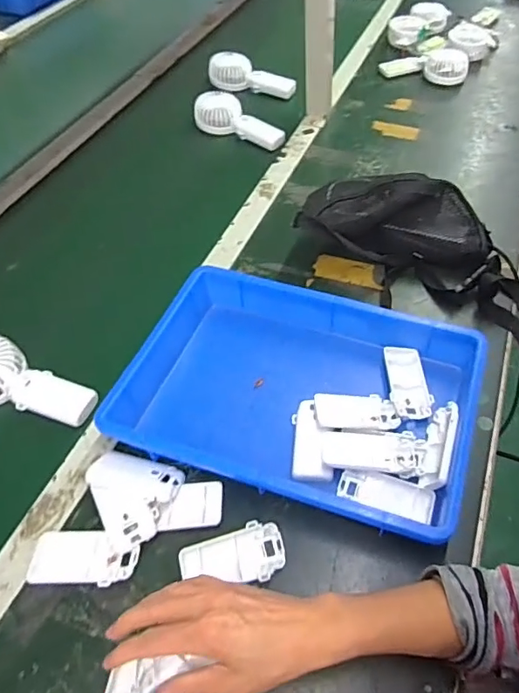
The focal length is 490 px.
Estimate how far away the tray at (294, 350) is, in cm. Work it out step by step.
Endpoints: (101, 401), (464, 490)
Actual size: about 41.1 cm
Apparent size = sqrt((464 - 101)^2 + (490 - 401)^2) = 374 px
Depth = focal length * actual size / apparent size = 490 * 41.1 / 374 = 53.8 cm
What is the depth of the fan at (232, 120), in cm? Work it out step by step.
Endpoints: (193, 106), (284, 132)
Actual size: about 17.7 cm
Apparent size = sqrt((284 - 193)^2 + (132 - 106)^2) = 95 px
Depth = focal length * actual size / apparent size = 490 * 17.7 / 95 = 91.3 cm
